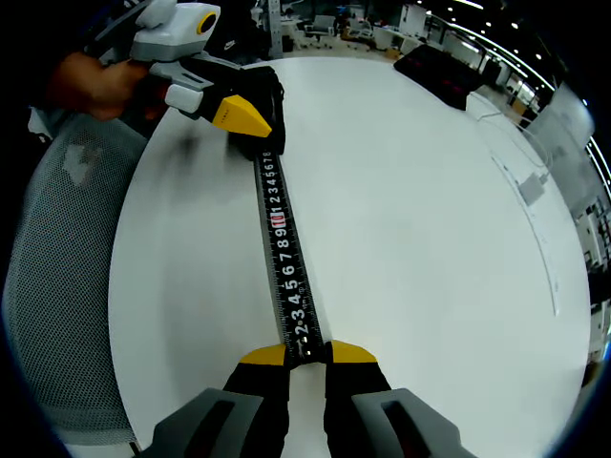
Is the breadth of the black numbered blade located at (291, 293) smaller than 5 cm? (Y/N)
Y
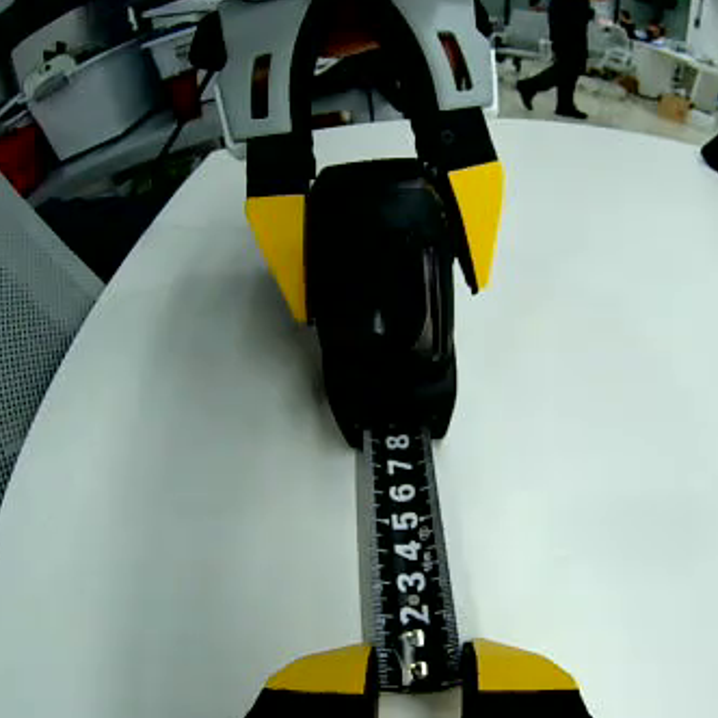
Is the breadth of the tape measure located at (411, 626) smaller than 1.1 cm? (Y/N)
N
